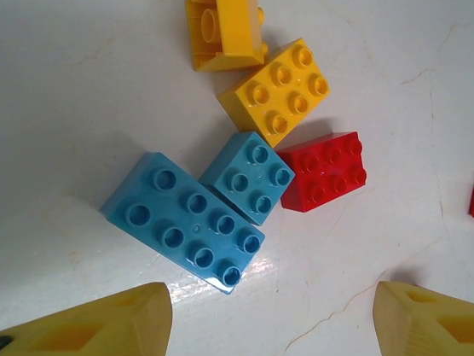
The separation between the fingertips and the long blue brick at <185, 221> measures 5.6 cm.
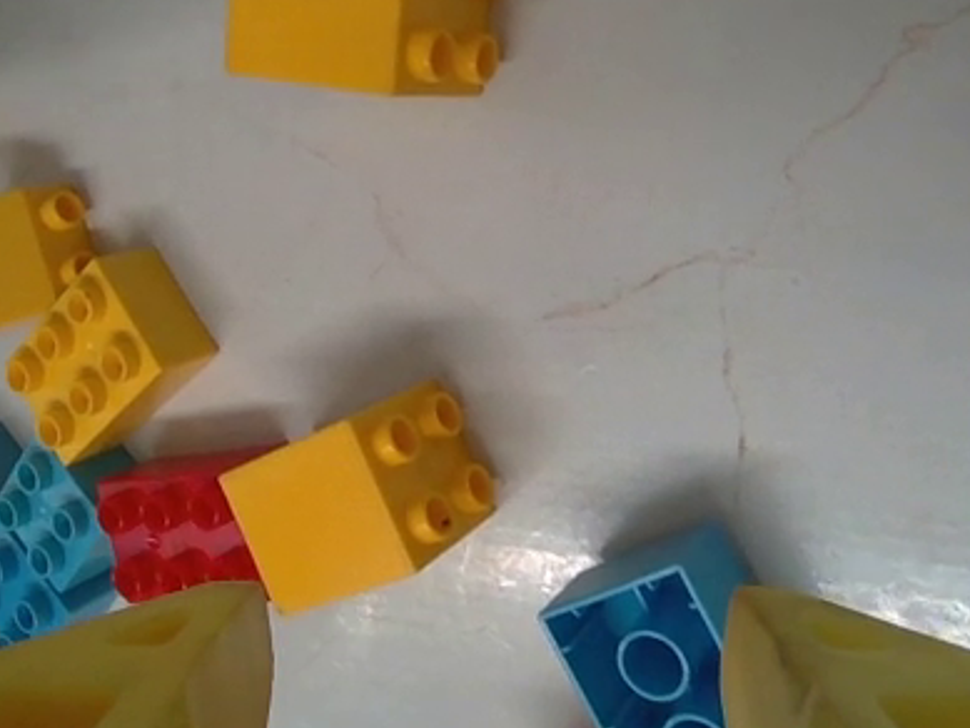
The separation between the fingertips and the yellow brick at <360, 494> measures 9.3 cm.
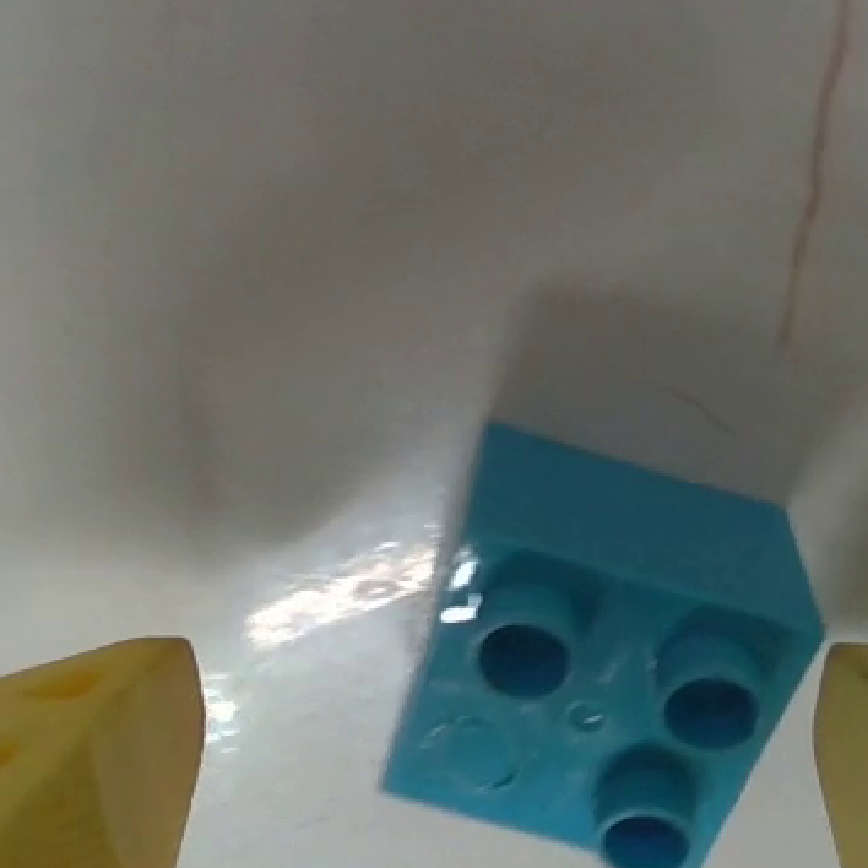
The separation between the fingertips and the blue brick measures 2.1 cm.
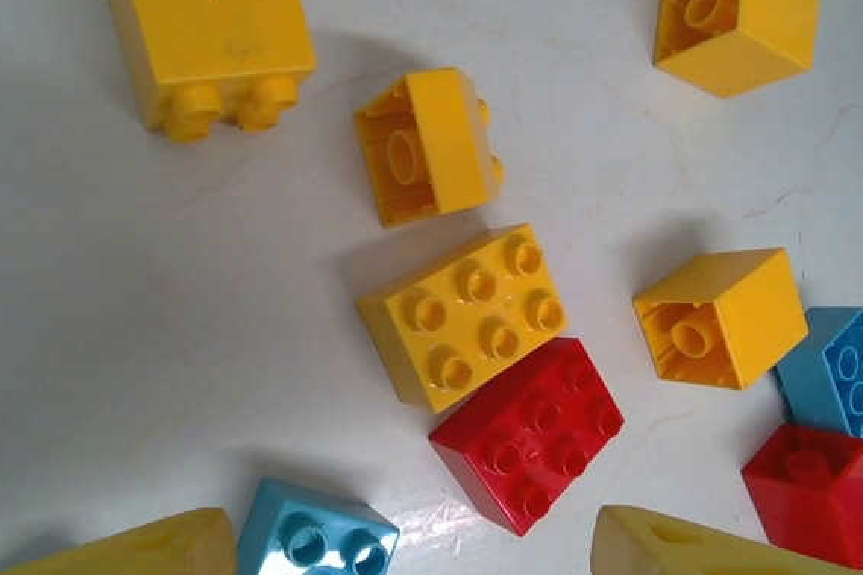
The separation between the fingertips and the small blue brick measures 5.1 cm.
